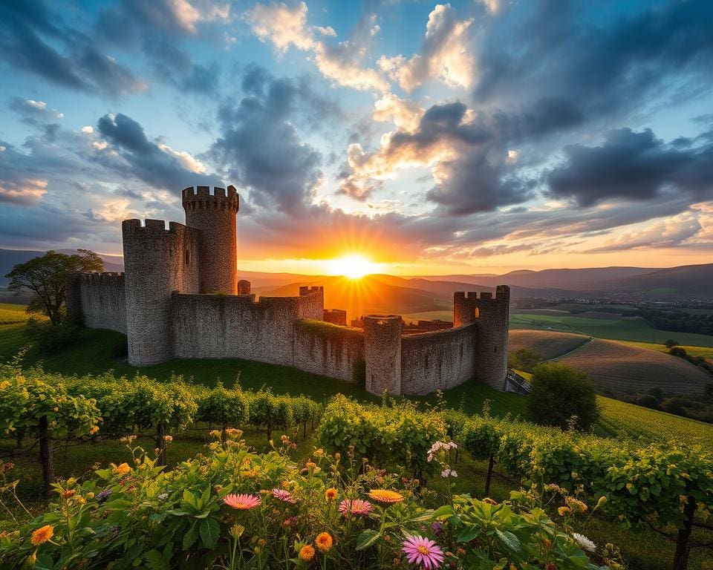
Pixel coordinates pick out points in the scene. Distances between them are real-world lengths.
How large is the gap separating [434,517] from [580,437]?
33.7 ft

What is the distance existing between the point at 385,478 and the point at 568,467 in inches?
292

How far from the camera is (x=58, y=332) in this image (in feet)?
100

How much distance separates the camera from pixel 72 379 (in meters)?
10.5

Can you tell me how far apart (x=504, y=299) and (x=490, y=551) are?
29.9 meters

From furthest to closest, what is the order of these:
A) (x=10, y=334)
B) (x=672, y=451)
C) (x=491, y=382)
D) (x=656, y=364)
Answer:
1. (x=656, y=364)
2. (x=10, y=334)
3. (x=491, y=382)
4. (x=672, y=451)

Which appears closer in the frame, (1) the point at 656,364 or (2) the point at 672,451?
(2) the point at 672,451

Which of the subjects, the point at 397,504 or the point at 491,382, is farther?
the point at 491,382

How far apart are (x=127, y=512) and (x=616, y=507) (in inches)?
372

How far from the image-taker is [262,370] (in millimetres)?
24078

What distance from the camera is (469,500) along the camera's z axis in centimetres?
282

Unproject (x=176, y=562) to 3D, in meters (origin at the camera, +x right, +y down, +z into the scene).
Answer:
(-1.24, 1.92, 2.14)

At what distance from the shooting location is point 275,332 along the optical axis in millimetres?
25016

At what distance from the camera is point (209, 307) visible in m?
25.3

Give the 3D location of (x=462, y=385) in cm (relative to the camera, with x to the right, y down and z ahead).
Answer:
(952, 906, 2797)

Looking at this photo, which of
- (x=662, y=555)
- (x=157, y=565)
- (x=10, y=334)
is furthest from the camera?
(x=10, y=334)

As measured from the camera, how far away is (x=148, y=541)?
216 centimetres

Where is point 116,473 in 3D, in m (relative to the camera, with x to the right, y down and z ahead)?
(-2.26, 1.78, 2.92)

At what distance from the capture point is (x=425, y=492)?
3.29 m

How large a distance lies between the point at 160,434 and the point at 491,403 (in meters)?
24.1

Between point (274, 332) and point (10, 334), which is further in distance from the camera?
point (10, 334)

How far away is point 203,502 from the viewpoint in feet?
7.41

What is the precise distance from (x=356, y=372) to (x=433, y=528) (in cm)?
2036
